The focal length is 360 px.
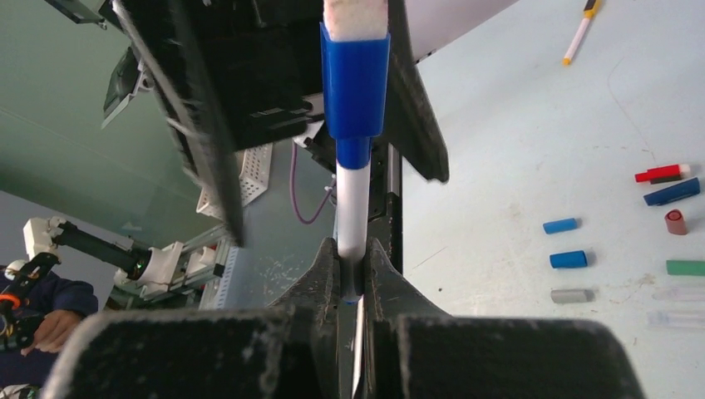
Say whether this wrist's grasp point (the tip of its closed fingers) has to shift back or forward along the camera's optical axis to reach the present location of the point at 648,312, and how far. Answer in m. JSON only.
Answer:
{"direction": "forward", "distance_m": 0.158}

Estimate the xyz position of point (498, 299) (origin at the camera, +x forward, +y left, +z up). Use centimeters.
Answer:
(40.0, -16.0, -11.2)

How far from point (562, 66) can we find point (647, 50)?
0.091 meters

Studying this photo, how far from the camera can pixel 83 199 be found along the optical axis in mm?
1799

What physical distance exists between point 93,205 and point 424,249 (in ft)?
6.507

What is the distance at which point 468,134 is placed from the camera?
54.2 cm

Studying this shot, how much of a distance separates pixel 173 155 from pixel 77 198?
67.2 cm

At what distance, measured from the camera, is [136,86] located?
710 mm

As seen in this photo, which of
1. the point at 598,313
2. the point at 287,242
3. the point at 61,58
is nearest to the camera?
the point at 598,313

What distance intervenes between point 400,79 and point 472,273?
364mm

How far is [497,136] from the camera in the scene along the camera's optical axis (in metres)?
0.503

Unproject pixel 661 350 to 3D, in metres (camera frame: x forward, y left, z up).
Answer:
(0.291, -0.251, -0.124)

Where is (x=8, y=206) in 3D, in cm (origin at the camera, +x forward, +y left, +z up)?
(171.3, 167.6, -3.2)

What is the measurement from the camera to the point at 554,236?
0.390 m

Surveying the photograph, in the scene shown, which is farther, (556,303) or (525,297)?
(525,297)

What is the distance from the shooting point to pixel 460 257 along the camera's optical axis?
0.456 metres

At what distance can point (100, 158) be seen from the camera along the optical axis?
61.68 inches

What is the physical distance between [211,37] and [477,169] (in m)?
0.425

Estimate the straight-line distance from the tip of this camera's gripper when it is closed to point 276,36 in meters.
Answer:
0.093

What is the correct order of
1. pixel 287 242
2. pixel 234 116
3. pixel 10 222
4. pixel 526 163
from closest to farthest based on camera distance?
1. pixel 234 116
2. pixel 526 163
3. pixel 287 242
4. pixel 10 222

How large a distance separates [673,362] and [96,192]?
2.142 m

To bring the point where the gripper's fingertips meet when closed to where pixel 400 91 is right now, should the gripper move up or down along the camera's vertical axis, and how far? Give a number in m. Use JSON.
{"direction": "up", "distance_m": 0.054}

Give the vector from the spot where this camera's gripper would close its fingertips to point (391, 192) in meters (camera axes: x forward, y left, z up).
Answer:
(0.443, -0.061, 0.030)

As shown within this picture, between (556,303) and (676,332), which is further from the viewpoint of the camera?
(556,303)

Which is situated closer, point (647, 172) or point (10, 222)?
point (647, 172)

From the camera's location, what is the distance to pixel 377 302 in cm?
8.1

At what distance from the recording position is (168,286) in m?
1.015
